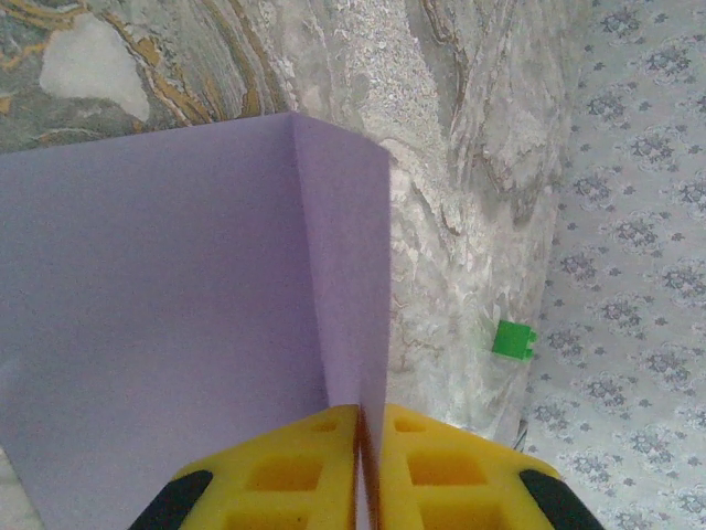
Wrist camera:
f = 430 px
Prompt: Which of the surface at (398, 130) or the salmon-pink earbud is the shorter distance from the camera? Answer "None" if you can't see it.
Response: None

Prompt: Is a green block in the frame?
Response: Yes

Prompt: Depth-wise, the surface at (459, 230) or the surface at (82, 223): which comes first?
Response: The surface at (82, 223)

